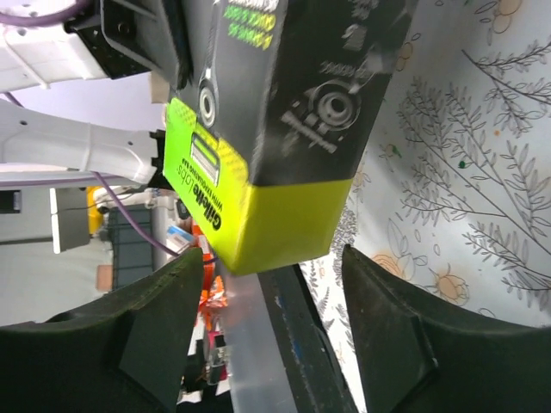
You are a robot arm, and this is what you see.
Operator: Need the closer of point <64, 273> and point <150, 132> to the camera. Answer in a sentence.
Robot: Point <150, 132> is closer to the camera.
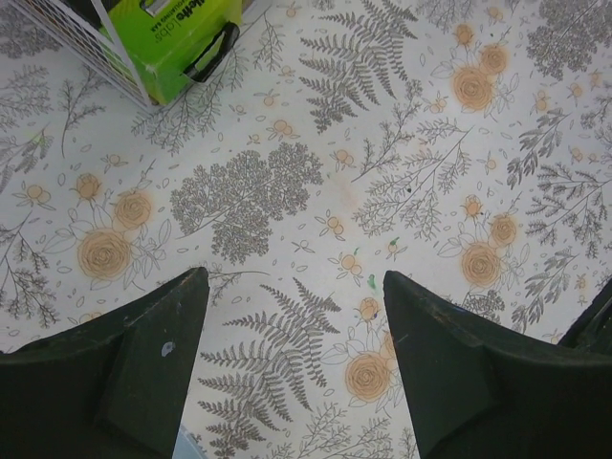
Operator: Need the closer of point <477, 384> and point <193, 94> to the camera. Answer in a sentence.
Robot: Point <477, 384> is closer to the camera.
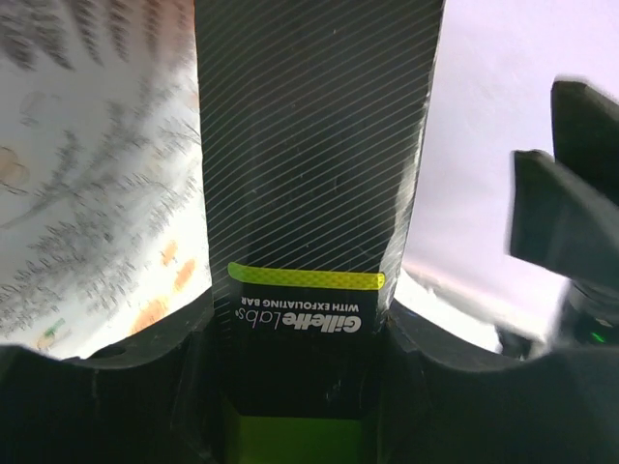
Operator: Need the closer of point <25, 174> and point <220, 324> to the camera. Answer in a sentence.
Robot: Point <220, 324> is closer to the camera.
